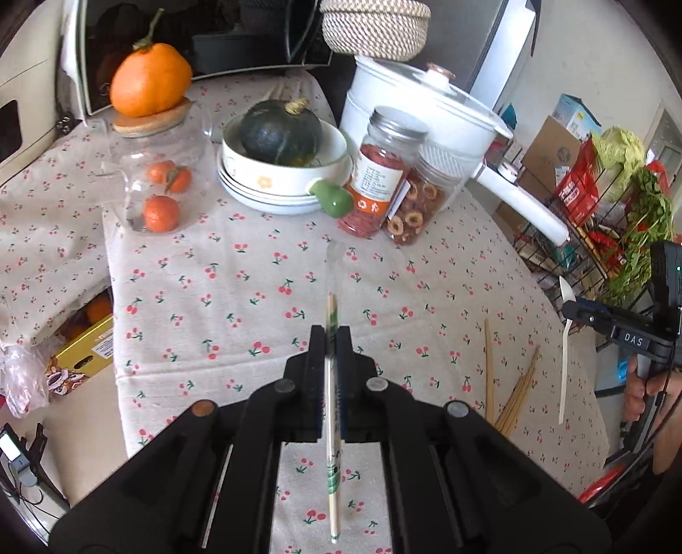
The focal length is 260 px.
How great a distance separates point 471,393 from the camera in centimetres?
22.2

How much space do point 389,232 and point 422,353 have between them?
15.3 centimetres

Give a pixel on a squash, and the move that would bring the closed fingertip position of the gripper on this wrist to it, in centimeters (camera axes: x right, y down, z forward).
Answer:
[281,132], offset (-5.0, -17.7, 11.4)

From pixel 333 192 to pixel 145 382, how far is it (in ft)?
0.790

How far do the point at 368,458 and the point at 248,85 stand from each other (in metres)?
0.553

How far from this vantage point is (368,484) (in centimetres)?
15.6

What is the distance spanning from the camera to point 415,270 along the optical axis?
30.2 cm

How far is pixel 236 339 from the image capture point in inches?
8.09

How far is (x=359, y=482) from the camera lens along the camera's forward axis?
15.6 cm

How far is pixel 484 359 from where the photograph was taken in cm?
24.9

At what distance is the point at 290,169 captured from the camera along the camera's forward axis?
237 mm

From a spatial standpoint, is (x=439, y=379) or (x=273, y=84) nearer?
(x=439, y=379)

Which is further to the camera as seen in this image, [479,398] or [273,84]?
[273,84]

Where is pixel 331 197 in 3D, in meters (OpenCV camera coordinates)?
(0.002, -0.067, 0.242)

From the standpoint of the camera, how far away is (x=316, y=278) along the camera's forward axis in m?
0.261

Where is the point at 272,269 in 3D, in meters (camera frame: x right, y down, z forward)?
(-0.056, 0.002, 0.254)

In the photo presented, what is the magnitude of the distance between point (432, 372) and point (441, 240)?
0.194 m

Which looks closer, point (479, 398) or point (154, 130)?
point (154, 130)

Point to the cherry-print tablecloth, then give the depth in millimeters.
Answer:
(239,272), 242 millimeters
